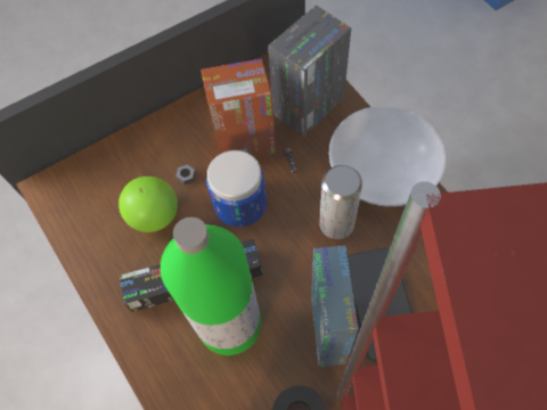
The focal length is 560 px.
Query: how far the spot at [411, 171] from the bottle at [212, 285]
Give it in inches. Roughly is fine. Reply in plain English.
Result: Measured point to point, the spot at [411, 171] and the bottle at [212, 285] are 18 in apart.
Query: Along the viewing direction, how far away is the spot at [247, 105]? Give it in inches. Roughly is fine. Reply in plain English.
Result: The spot at [247, 105] sits 31 in from the camera.
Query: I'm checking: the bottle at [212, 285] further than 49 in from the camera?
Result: no
